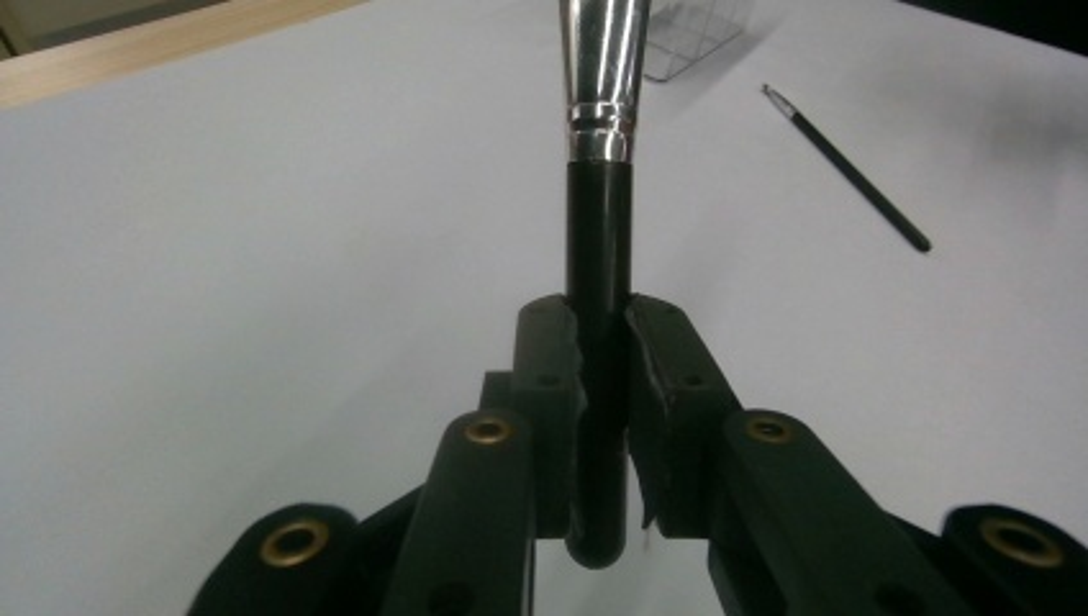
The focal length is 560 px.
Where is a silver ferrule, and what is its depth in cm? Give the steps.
Location: (594, 57)
Opposite edges: (568, 80), (640, 80)
Size in pixels = 640 - 568 = 72 px
Physical size ≈ 1.1 cm
Distance from the camera = focal length × physical size / size in pixels = 560 × 1.1 / 72 = 8.6 cm
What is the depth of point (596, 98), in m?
0.086
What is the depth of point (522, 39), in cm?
35.8
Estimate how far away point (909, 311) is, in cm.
23.3
